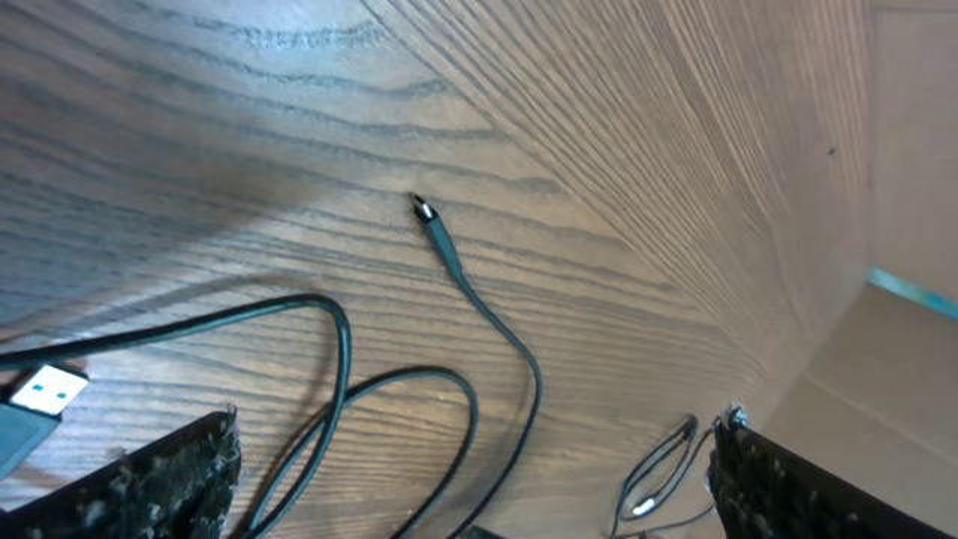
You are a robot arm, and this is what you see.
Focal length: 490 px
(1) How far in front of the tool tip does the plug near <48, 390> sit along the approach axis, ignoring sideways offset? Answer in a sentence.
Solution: The forward offset of the plug near <48, 390> from the gripper's fingertips along the tool axis is 1.3 inches.
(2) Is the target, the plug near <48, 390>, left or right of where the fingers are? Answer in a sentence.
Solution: To grasp the plug near <48, 390>, the jaws have to slide left.
